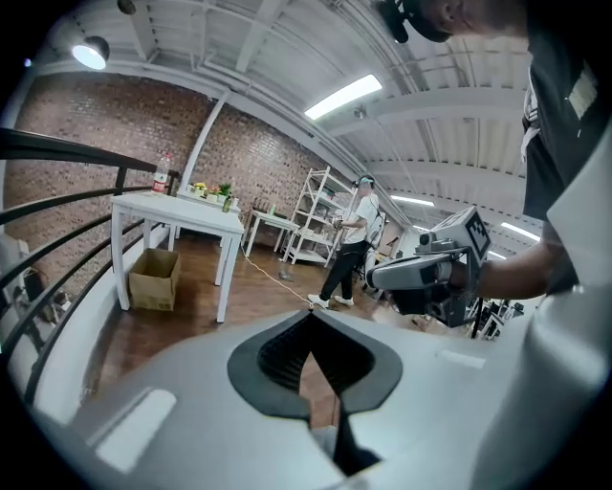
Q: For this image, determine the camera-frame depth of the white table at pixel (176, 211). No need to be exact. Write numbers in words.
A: Sixty-two centimetres.
